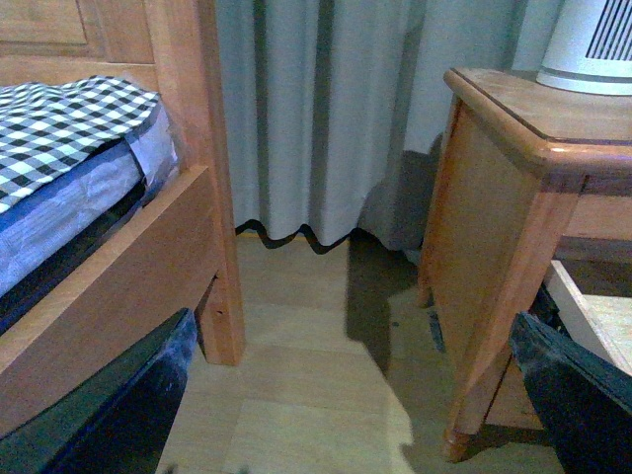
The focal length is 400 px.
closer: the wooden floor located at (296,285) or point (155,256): point (155,256)
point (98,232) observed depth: 33.4 cm
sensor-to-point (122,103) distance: 39.7 cm
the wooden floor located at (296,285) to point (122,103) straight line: 62.2 cm
